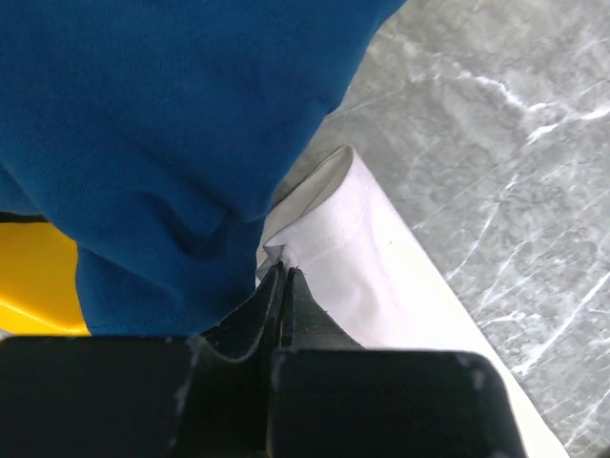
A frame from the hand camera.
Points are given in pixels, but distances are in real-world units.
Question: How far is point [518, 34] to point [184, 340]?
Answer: 0.237 metres

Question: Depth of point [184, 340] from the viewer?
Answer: 0.034 metres

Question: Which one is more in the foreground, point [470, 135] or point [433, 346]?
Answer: point [470, 135]

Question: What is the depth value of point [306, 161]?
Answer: 0.192 metres

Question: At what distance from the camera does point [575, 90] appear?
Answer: 0.217 metres

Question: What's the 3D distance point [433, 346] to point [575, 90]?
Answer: 0.179 metres

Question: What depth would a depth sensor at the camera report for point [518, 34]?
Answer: 0.198 metres

